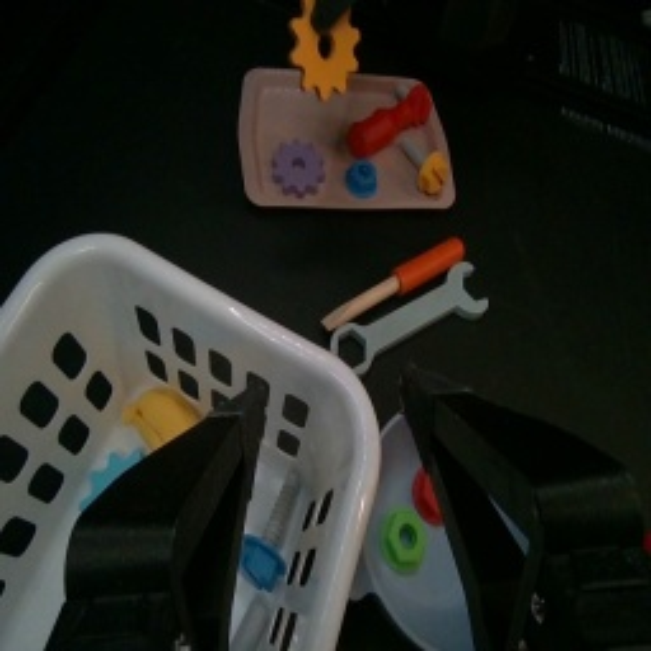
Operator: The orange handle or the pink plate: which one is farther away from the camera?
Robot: The pink plate, I'd say.
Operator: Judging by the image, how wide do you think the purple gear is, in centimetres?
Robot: 4.9 centimeters or so.
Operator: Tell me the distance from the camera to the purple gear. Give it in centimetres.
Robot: About 36.8 centimeters from the camera.
